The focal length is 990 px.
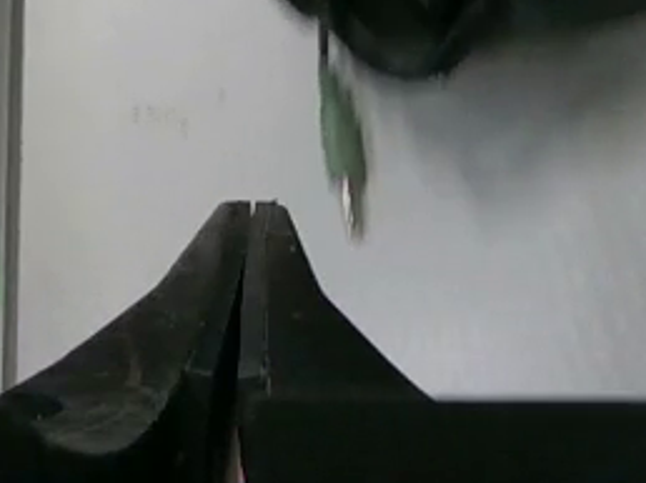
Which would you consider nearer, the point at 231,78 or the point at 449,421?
the point at 449,421

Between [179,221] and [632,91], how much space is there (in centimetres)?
13.0

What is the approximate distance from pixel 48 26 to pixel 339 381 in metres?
0.302

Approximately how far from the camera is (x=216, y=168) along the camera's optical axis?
0.904 ft

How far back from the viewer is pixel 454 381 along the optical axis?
0.212 m

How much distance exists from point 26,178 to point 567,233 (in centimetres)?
19.5

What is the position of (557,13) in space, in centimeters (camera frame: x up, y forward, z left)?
(4.6, 19.5, -4.7)

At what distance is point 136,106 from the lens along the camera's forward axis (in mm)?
307

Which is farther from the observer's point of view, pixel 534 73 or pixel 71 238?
pixel 71 238

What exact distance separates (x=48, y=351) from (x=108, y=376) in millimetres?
220

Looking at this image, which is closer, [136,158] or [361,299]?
[361,299]

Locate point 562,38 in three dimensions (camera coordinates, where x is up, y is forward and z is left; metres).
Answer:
(0.046, 0.222, -0.055)

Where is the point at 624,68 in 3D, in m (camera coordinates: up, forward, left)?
(0.037, 0.211, -0.065)

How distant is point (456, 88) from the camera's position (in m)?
0.235

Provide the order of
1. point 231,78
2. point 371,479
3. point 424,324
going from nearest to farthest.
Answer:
point 371,479 < point 424,324 < point 231,78

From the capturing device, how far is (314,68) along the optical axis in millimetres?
266

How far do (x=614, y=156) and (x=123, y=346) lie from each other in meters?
0.141

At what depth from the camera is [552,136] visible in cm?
21.6

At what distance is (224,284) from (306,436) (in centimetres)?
7.6

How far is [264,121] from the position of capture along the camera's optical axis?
270 millimetres

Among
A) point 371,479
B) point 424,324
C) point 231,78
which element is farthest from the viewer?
point 231,78

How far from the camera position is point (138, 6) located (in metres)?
0.325

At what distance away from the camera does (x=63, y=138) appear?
0.324 meters
